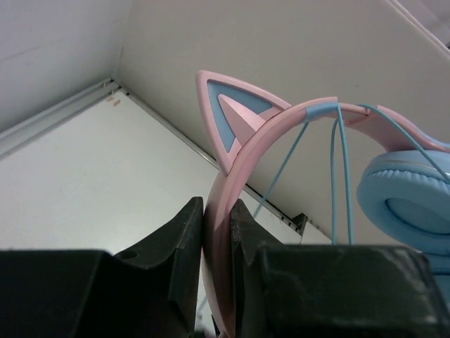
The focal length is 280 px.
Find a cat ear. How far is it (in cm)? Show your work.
Location: (235, 107)
Edges: (196, 82), (253, 135)
Apparent size = sqrt((253 - 196)**2 + (135 - 82)**2) = 78 px
Physical size ~ 3.7 cm
Depth = focal length * physical size / apparent size = 280 * 3.7 / 78 = 13.3 cm
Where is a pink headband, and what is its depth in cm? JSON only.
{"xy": [255, 130], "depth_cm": 13.4}
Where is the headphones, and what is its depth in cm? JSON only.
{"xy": [403, 188], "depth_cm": 17.7}
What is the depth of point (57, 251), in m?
0.035
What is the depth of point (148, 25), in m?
0.701
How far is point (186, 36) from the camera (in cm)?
68.2
